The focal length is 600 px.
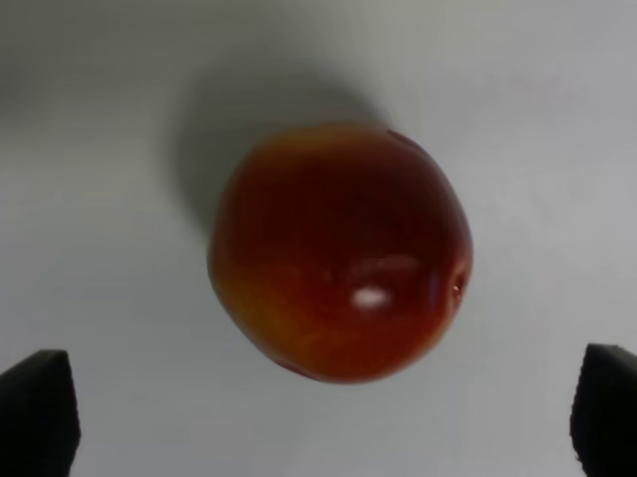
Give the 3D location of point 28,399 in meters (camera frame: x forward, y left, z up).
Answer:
(0.098, 0.047, -0.026)

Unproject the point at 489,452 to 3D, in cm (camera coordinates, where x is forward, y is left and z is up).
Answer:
(26.6, -7.3, -9.3)

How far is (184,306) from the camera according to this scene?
0.773 feet

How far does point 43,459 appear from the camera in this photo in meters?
0.104

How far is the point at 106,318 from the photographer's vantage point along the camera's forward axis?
236mm

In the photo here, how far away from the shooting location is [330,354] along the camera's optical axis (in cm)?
16.1

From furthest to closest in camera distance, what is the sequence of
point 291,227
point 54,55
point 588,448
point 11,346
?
point 11,346 → point 54,55 → point 291,227 → point 588,448

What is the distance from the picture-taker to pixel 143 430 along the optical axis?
0.253 metres

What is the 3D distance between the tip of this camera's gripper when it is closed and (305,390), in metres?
0.135

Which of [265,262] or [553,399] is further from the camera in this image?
[553,399]

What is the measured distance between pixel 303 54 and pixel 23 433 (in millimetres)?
152

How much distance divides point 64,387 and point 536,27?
185 mm

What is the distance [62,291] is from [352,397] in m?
0.122

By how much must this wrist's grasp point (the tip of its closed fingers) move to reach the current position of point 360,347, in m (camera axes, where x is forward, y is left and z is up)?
(0.039, -0.008, 0.001)

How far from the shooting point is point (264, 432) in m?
0.257

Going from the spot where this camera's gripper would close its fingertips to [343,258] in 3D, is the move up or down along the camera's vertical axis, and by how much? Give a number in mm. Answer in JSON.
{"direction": "up", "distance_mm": 25}

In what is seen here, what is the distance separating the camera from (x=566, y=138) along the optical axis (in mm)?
222

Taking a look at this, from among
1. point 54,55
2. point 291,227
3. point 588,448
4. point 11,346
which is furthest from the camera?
point 11,346

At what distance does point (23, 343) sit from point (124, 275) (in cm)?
5.0

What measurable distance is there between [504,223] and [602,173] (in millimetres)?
40

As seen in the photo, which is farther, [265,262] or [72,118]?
[72,118]

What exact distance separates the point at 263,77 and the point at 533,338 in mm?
149

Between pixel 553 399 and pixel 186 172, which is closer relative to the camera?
pixel 186 172

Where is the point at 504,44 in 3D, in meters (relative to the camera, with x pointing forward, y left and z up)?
(0.211, -0.063, 0.067)

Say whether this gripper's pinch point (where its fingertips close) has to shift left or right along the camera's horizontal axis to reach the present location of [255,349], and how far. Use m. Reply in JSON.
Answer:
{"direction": "left", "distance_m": 0.029}

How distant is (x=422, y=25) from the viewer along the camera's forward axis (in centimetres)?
20.8

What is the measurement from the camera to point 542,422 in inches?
10.32
